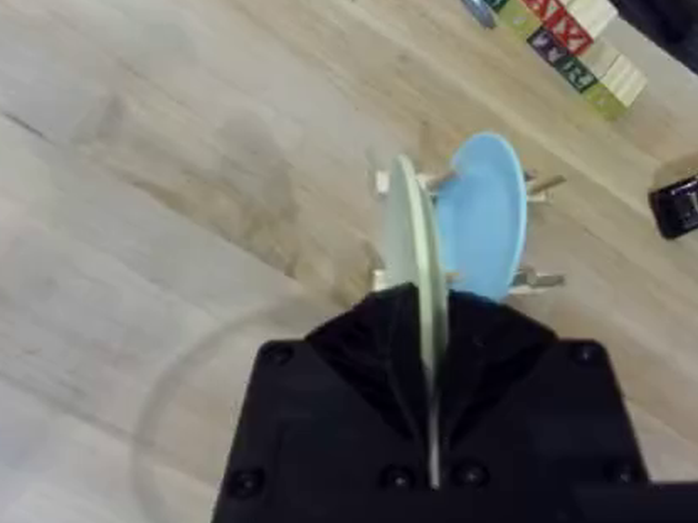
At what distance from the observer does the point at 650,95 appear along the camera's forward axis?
0.475m

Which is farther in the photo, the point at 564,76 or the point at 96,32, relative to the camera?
the point at 564,76

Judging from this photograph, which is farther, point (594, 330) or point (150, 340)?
point (594, 330)

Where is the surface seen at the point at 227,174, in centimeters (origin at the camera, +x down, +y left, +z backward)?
(-5.8, 7.8, -41.8)

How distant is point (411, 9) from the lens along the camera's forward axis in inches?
17.67

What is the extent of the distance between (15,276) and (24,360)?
50mm

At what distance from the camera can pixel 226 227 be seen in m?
0.415

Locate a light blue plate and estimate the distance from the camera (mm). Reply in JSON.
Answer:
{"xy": [481, 219], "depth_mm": 368}

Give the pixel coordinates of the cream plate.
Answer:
(426, 303)

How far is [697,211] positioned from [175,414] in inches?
15.72

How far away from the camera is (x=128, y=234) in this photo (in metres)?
0.406

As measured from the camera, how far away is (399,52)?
44.4 cm

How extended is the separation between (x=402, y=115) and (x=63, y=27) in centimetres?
22.2

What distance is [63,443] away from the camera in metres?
0.390

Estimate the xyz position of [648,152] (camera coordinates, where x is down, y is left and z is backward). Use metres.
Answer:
(-0.088, -0.241, -0.470)

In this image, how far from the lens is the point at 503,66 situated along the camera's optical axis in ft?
1.498

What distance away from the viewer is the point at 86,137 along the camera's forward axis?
0.407 m

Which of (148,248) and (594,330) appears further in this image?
(594,330)

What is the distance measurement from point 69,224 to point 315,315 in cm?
16.0
